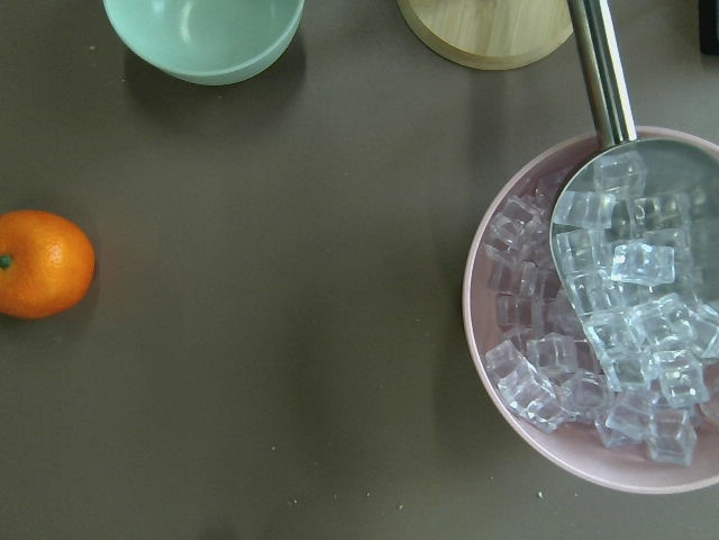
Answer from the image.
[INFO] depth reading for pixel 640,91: 0.396 metres.
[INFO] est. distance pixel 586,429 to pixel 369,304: 0.164 metres.
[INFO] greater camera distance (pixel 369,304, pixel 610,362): Pixel 369,304.
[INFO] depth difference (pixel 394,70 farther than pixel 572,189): 0.109 metres.
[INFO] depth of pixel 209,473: 0.367 metres.
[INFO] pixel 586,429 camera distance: 0.328 metres.
